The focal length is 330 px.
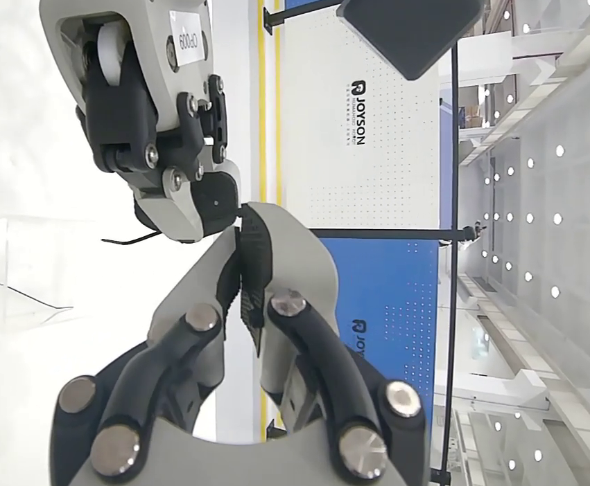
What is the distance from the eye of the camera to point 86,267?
1.110 ft

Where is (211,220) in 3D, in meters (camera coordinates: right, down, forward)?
(-0.047, -0.009, 0.180)

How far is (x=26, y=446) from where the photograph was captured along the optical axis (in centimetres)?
29.0

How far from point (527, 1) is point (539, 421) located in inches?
256.28

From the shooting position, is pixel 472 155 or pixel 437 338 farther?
pixel 472 155

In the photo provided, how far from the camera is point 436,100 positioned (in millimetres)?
1766

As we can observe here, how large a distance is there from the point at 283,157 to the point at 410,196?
0.77m

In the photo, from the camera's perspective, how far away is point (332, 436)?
0.218ft

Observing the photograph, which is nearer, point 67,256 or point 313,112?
point 67,256

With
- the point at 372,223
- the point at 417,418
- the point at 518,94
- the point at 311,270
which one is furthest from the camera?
the point at 518,94

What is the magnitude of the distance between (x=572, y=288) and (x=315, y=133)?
603.2 cm

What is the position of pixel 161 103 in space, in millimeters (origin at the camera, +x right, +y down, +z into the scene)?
(-55, -55, 127)

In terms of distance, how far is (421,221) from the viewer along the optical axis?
73.66 inches

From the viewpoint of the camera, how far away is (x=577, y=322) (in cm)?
585.3

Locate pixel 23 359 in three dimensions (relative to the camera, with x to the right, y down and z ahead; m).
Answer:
(-0.246, 0.109, 0.282)

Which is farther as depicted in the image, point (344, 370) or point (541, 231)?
point (541, 231)

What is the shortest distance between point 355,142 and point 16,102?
180.6 centimetres

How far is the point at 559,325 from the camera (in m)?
6.20

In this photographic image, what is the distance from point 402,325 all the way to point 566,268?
18.388ft

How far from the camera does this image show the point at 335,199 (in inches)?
79.20

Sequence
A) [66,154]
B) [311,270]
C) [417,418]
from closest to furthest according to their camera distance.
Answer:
1. [417,418]
2. [311,270]
3. [66,154]

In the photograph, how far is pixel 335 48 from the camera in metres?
1.87

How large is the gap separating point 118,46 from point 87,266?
0.29m
